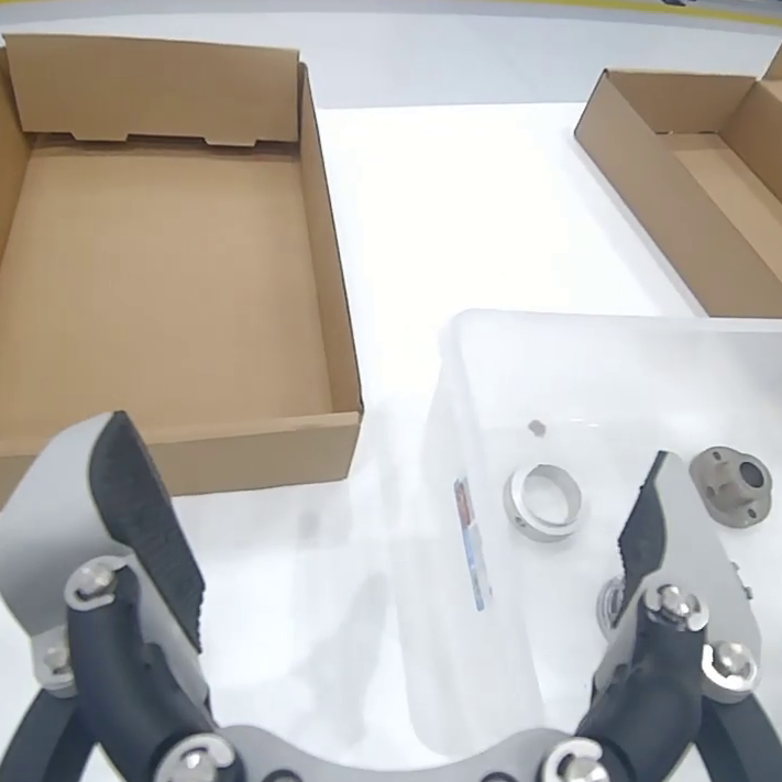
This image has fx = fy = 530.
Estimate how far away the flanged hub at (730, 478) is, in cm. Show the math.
Actual size ≈ 5.4 cm
Edges: (715, 447), (754, 525)
Size in the image = √((754 - 715)² + (525 - 447)²) = 87 px
Distance from the camera = focal length · actual size / size in the image = 530 · 5.4 / 87 = 32.9 cm
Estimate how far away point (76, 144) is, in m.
0.406
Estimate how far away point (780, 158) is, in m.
0.502
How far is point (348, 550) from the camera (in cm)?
28.9
